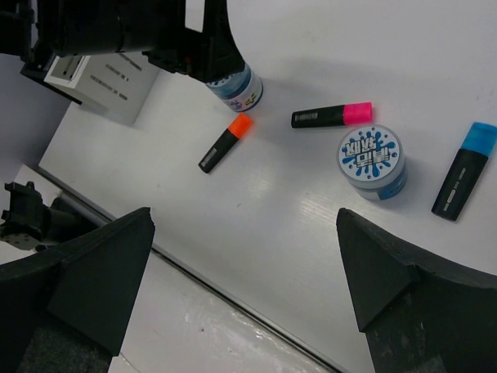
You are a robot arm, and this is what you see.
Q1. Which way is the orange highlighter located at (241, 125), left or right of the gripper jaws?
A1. To line up with the orange highlighter located at (241, 125), the gripper must shift left.

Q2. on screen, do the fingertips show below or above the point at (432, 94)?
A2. The fingertips appear below the point at (432, 94) in the 2D image.

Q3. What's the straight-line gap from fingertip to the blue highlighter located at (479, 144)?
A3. The blue highlighter located at (479, 144) lies roughly 29.1 cm from the fingertips.

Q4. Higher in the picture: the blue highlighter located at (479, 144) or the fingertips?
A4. The blue highlighter located at (479, 144) is higher in the picture.

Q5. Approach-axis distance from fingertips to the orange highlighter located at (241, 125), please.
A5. Depth-wise, along the approach, the orange highlighter located at (241, 125) lies in front of the fingers by 27.9 cm.

